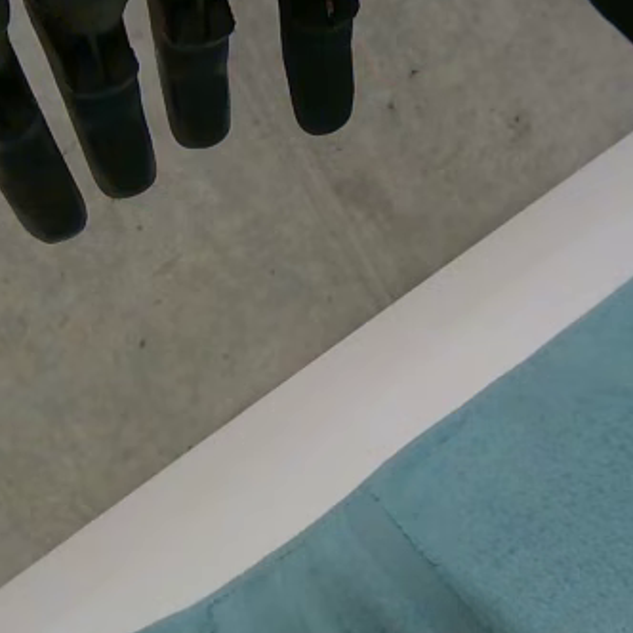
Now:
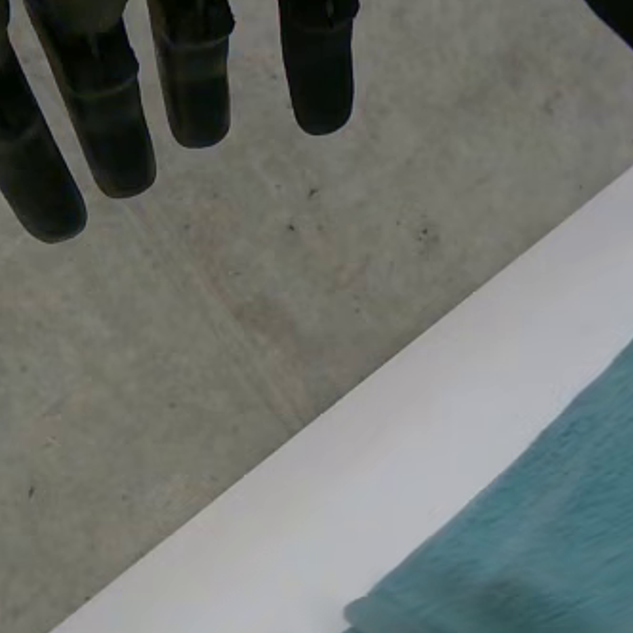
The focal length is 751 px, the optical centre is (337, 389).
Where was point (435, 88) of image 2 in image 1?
out of view
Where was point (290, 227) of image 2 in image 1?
[390, 106]
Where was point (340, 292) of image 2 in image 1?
[433, 174]
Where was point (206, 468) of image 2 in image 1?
[301, 334]
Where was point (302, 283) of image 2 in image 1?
[398, 162]
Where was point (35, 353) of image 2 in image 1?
[150, 214]
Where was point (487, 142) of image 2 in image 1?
[584, 31]
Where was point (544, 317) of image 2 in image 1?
out of view
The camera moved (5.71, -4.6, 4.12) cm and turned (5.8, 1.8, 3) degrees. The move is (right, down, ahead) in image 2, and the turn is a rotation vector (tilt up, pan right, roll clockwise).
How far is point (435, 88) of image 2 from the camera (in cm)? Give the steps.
Match in image 1: out of view, so can't triangulate
Depth ≈ 72.1 cm
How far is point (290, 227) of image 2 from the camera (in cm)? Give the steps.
Match in image 1: (390, 106)
Lens distortion: small
Without the rotation = (390, 106) rotated by (-5.8, -1.8, -3) degrees = (353, 189)
Disparity in x = 353 − 290 = 63 px
Pixels from centre = 353 − 337 = 16 px
Depth = (focal length × move right − pixels from centre × move ahead) ÷ disparity = (751 × 5.71 − 16 × 4.12) ÷ 63 = (4288.21 − 65.92) ÷ 63 = 4222.29 ÷ 63 = 67.0 cm
